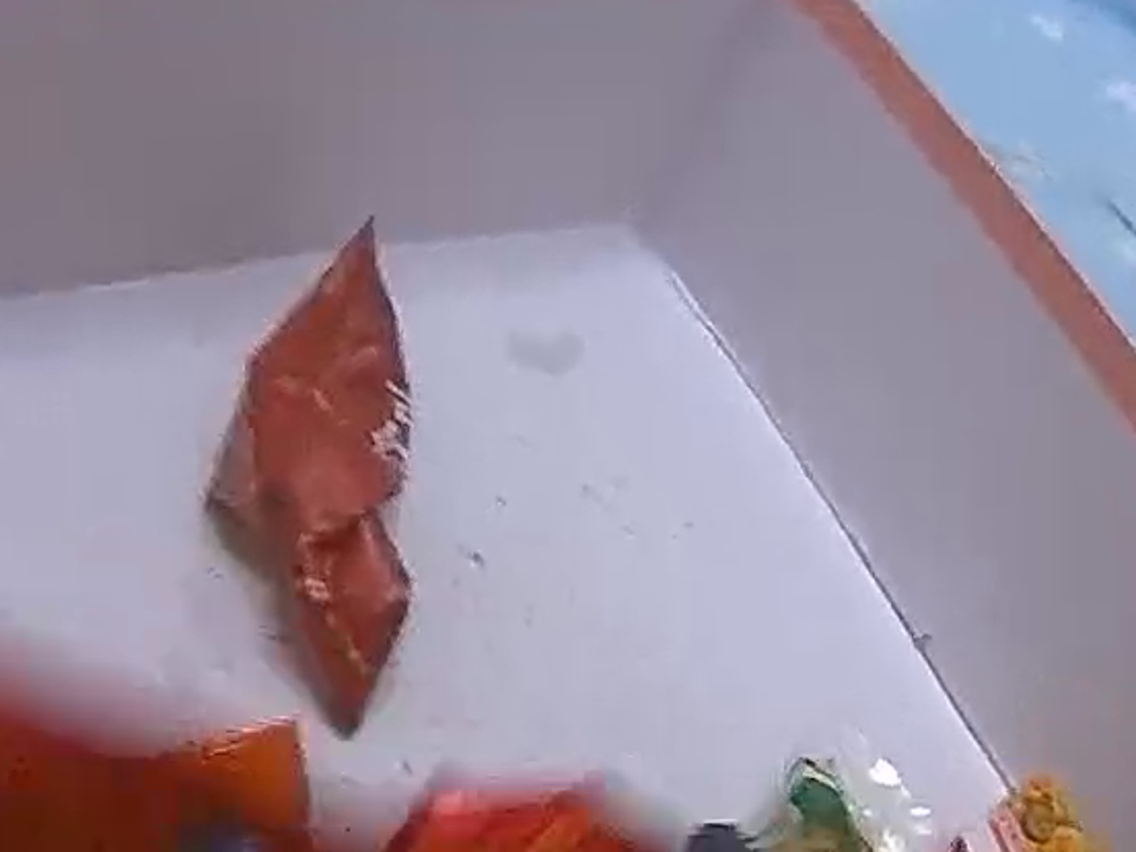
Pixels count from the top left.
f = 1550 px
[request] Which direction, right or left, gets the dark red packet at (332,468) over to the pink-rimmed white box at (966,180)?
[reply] right
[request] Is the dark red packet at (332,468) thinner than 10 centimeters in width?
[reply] yes
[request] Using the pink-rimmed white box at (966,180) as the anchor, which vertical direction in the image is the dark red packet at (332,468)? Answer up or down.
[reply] down
